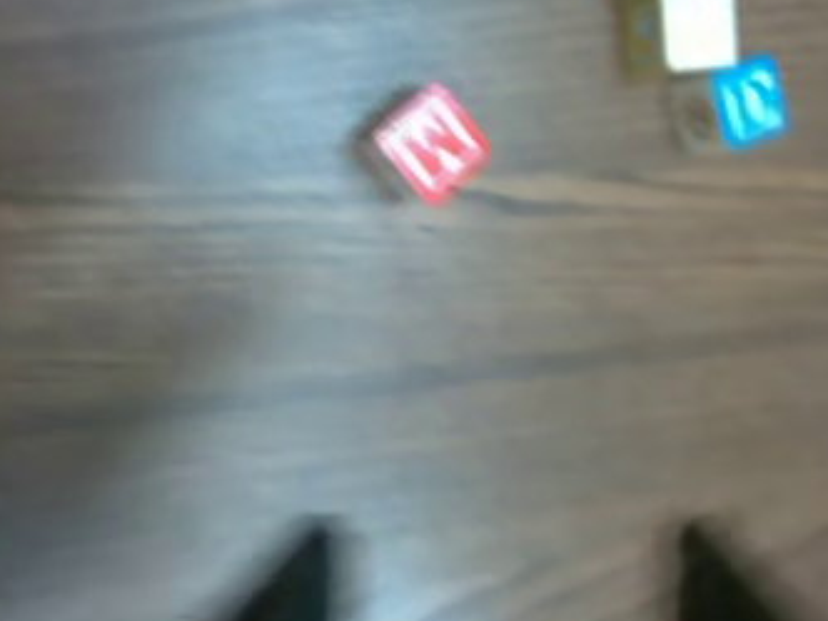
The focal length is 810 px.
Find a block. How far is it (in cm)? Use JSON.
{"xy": [726, 105], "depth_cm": 31.0}
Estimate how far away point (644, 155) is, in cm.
33.7
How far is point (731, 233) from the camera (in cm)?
35.9
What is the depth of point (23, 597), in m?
0.271
